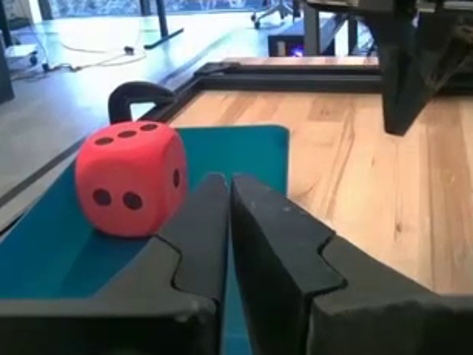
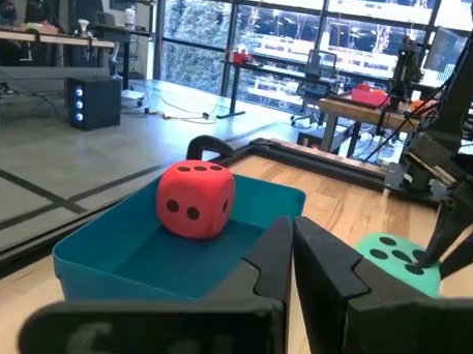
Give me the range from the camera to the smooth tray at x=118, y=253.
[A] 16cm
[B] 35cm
[B] 35cm

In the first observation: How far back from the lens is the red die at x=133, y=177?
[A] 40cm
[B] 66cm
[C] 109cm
[A] 40cm

